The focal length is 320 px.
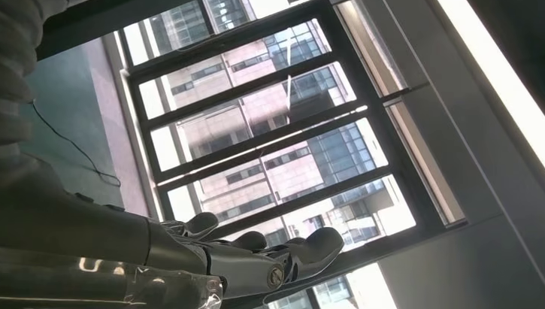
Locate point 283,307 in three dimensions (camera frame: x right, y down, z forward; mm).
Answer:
(99, 1405, 2953)

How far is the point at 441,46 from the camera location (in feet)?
9.80

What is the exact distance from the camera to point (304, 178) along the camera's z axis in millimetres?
3177

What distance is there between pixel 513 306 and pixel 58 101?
342.0cm

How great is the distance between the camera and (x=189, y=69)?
346.9cm

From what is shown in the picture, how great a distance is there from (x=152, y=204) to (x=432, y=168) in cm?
261.5

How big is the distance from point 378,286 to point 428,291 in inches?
15.65

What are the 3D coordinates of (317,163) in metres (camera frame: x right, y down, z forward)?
(0.434, 0.089, 3.194)

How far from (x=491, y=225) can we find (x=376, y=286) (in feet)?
3.59

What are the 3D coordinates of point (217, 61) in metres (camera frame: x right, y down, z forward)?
(-0.596, -1.006, 3.468)

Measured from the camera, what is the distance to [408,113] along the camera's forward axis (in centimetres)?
319.1

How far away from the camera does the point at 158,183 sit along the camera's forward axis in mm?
3199

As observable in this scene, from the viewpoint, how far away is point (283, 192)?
124.70 inches

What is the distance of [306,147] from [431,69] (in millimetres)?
1309

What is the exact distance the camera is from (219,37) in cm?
341.1

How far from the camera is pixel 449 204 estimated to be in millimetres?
2961

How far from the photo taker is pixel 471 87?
2883mm

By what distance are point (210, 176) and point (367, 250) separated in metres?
1.63
